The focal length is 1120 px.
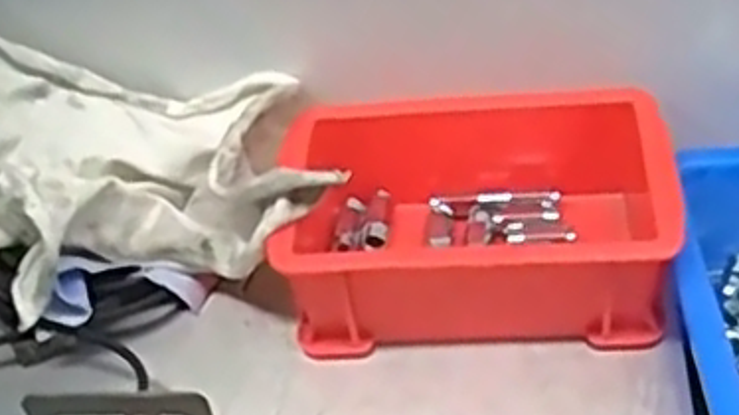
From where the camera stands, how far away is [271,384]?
428 mm

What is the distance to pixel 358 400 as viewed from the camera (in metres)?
0.419

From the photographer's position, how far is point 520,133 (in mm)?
468

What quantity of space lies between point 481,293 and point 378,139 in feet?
0.274

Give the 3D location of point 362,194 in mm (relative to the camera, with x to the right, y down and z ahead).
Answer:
(-3, -5, 480)

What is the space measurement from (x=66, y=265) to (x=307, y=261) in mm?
99

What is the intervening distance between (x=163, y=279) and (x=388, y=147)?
0.108m

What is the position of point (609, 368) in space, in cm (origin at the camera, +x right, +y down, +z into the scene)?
(8.9, 6.0, 41.4)

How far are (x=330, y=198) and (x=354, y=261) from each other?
7.3cm

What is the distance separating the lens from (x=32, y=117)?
48.0 cm

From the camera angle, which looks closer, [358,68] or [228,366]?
[228,366]

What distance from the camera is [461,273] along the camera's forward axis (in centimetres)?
42.8

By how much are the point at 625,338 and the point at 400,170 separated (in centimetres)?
12.1

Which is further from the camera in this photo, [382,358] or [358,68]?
[358,68]

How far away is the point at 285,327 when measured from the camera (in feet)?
1.487

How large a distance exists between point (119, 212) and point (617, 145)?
0.204m

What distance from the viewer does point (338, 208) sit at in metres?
0.476

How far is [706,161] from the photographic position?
1.436 ft

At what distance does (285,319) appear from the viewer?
0.457 metres

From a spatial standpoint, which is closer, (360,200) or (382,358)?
(382,358)

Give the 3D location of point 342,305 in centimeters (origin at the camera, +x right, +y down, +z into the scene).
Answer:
(-1.0, 3.7, 42.7)
